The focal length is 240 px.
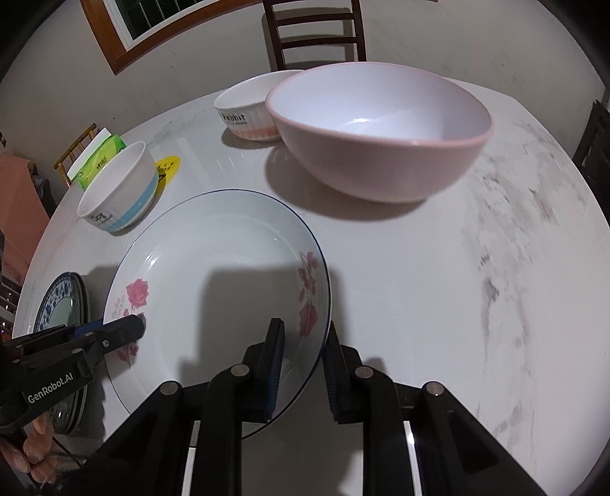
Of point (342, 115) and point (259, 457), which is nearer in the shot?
point (259, 457)

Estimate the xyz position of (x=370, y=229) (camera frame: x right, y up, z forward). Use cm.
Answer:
(4.9, 2.4, 15.9)

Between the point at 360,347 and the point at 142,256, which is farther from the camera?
the point at 142,256

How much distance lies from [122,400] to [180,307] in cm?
8.7

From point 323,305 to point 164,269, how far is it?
133mm

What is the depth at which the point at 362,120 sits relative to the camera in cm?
18.0

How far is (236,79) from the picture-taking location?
79.1 cm

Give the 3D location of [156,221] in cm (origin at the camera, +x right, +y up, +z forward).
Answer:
(-11.8, 3.5, 16.3)

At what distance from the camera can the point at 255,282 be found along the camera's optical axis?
15.3cm

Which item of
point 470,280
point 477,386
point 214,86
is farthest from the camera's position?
point 214,86

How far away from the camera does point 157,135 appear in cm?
35.7

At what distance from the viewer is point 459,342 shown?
0.363 feet

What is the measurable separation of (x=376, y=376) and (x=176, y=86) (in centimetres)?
129.6

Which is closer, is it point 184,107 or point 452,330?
point 452,330

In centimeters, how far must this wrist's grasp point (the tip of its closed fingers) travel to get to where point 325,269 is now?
3.7

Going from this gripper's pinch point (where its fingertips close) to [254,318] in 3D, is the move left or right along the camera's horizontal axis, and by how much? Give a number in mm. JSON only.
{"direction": "left", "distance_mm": 30}

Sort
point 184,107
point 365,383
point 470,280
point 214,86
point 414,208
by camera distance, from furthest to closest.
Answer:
1. point 214,86
2. point 184,107
3. point 414,208
4. point 470,280
5. point 365,383

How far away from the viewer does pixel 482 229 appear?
0.14 metres

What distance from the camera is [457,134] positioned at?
130mm

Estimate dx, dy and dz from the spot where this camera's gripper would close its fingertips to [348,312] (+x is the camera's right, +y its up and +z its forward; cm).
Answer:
(2.7, 0.8, 0.5)

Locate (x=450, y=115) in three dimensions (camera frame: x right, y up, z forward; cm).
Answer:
(12.0, 11.9, 13.1)

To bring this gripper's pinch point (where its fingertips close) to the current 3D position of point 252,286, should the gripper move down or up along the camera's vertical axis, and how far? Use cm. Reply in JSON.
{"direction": "up", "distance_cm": 2.2}

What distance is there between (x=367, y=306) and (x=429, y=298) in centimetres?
4.0

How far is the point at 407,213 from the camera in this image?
159 millimetres

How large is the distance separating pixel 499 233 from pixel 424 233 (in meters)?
0.07

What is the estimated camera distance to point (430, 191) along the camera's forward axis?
112 millimetres

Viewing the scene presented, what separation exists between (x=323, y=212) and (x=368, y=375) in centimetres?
12.6
